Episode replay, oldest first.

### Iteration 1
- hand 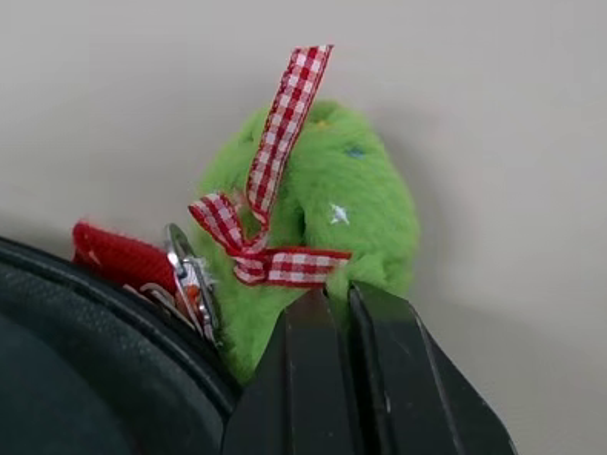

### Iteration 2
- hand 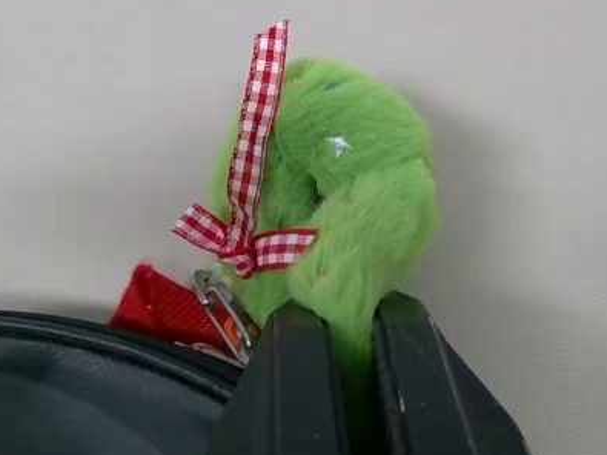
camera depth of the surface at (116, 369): 104 millimeters
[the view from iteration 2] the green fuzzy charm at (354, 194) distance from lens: 94 millimeters
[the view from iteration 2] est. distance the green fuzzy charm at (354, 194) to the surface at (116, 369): 51 millimeters
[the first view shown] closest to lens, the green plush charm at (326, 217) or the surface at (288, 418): the surface at (288, 418)
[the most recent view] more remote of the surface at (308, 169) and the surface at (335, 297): the surface at (308, 169)
